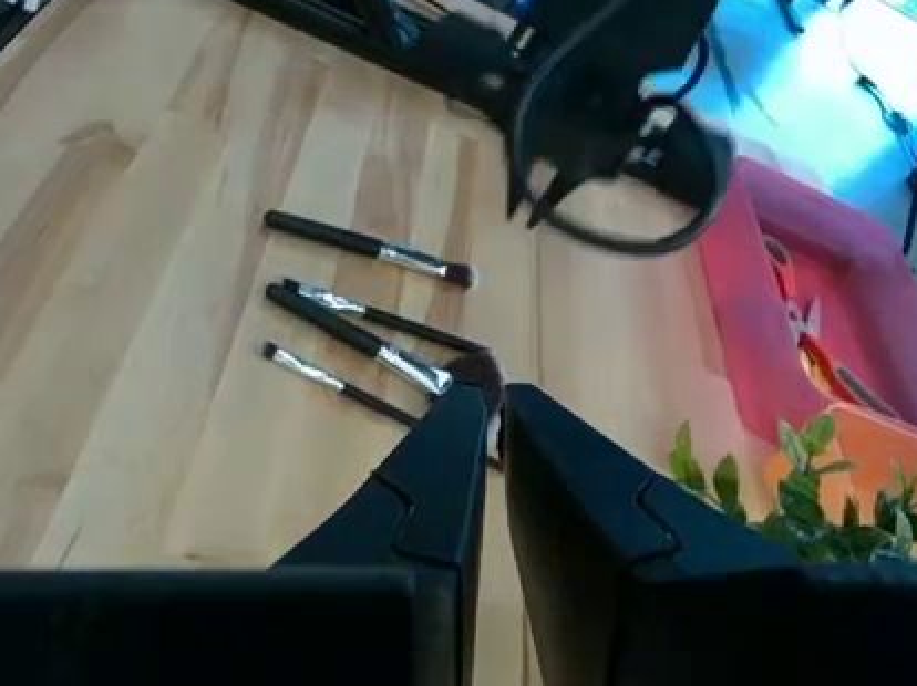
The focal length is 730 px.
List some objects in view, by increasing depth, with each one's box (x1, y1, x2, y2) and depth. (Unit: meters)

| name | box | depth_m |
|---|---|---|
| black makeup brush | [266, 283, 452, 396] | 0.420 |
| black makeup brush | [284, 279, 487, 354] | 0.422 |
| black makeup brush | [264, 210, 478, 288] | 0.453 |
| red scissors | [764, 235, 899, 418] | 0.593 |

